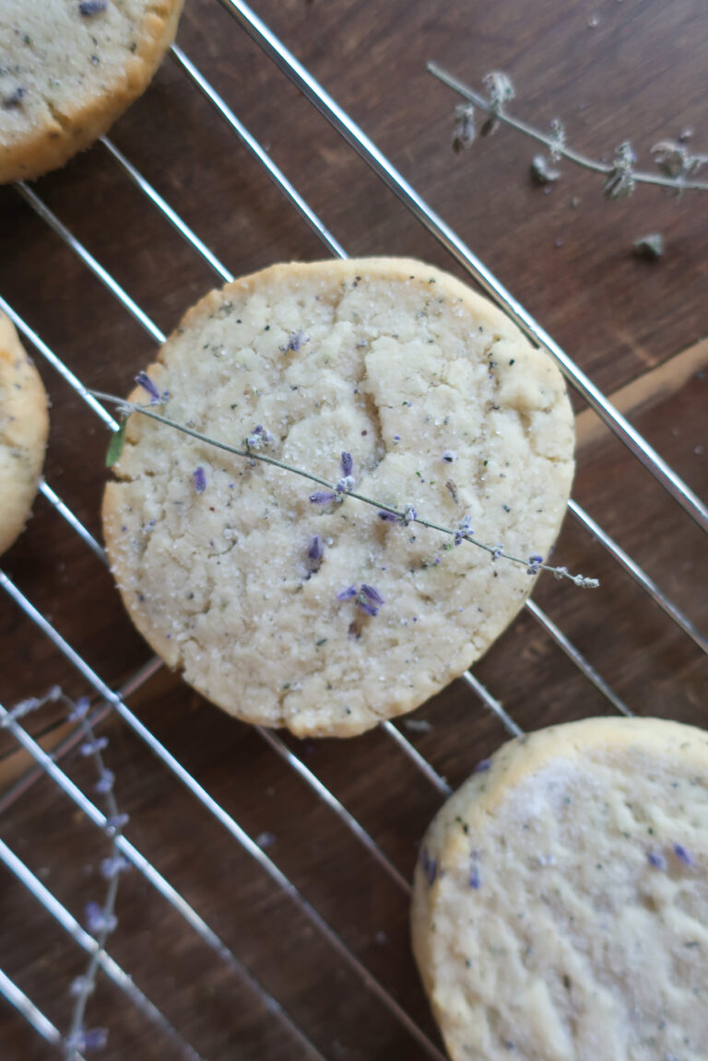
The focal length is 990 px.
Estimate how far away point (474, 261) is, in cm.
15.2
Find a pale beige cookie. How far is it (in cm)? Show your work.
Position in the image: (405, 450)
Endpoints: (205, 692), (468, 288)
Span in the image = √((468 − 205)² + (692 − 288)²) = 482 px
Actual span ≈ 6.6 cm
Distance = focal length × actual span ÷ span in the image = 990 × 6.6 ÷ 482 = 13.6 cm
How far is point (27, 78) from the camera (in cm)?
13.8
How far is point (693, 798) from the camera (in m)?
0.136
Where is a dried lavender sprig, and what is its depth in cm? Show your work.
Position in the image: (331, 488)
Endpoints: (93, 390), (595, 586)
Span in the image = √((595 − 93)² + (586 − 390)²) = 539 px
Actual span ≈ 6.8 cm
Distance = focal length × actual span ÷ span in the image = 990 × 6.8 ÷ 539 = 12.5 cm
